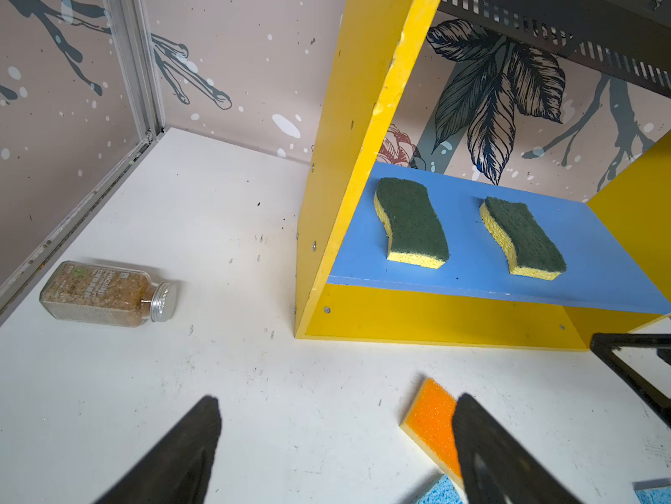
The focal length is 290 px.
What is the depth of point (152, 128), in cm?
58.9
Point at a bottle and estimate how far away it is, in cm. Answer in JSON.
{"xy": [89, 293], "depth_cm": 30.1}
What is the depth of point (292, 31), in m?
0.488
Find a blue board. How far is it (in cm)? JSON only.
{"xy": [605, 282], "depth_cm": 38.8}
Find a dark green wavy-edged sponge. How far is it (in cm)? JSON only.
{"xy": [416, 245], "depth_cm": 30.4}
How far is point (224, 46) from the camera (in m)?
0.507
